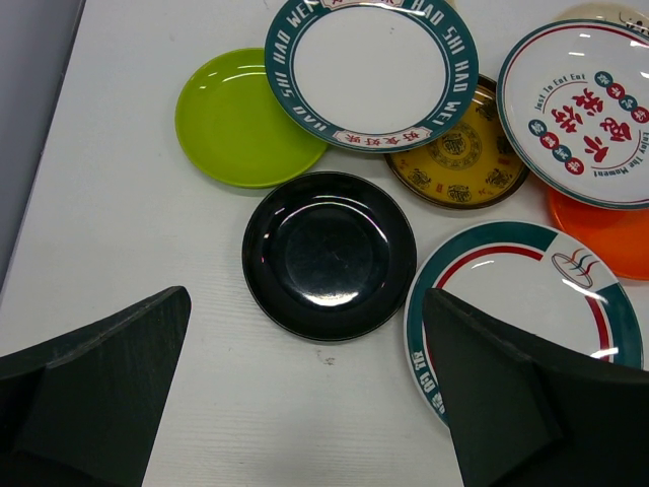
With the gripper as reference, the green-and-red-rimmed plate at x=517, y=294 sits to the right.
The Euclidean distance from the gripper fingertips to the lime-green plate at x=238, y=117 is 29 centimetres.
Relative to the end effector, the teal-rimmed white plate at x=370, y=66 falls on the right.
In the pointing direction, the distance still to close between the jaws and the teal-rimmed white plate at x=370, y=66 is 30 centimetres.
In this image, the orange plate at x=608, y=233 sits on the gripper's right.
The lateral offset of the red-lettered white plate at x=588, y=107 from the gripper fingertips is 26 centimetres to the right.
The black plate at x=330, y=254 sits 20 centimetres from the gripper's fingertips.
Depth-wise, along the approach, the brown plate at x=461, y=157 lies in front of the fingers by 23 centimetres.
